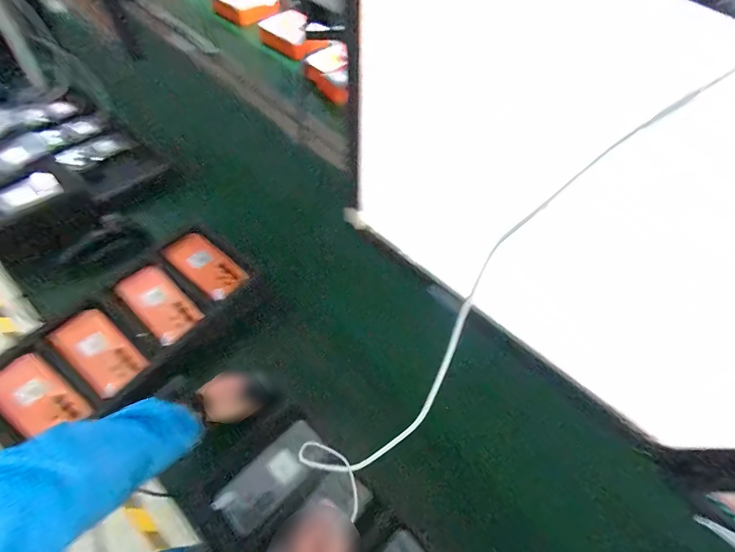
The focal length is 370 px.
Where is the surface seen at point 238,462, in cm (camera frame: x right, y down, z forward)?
(-20.8, 29.9, 59.4)

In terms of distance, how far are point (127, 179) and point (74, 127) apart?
26.8 cm

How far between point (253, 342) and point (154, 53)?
81.1cm

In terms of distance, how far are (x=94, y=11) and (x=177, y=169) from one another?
32.7cm

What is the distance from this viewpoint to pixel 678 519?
0.497 meters

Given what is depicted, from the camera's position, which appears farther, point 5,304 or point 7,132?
point 5,304

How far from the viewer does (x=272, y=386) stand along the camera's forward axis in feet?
2.215

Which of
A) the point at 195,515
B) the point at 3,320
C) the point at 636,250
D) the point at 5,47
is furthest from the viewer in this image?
the point at 3,320

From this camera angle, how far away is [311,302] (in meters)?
0.759

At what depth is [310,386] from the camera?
0.673 m

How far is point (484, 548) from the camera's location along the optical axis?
1.780 feet

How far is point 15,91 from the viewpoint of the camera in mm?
1119

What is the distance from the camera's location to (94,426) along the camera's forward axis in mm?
411

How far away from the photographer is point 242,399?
0.620m

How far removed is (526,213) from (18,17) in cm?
125.0

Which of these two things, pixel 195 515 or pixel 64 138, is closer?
pixel 195 515

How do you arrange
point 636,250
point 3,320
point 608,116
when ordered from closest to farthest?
point 608,116 → point 636,250 → point 3,320

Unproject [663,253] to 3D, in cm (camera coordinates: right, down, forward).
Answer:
(23.3, -1.8, 29.2)

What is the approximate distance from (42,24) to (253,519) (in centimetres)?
114.8

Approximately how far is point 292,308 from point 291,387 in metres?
0.159

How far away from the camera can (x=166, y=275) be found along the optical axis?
2.426 feet

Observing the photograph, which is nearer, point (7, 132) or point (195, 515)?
point (195, 515)

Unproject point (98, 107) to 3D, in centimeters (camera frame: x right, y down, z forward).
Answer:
(-73.6, -46.0, 101.1)
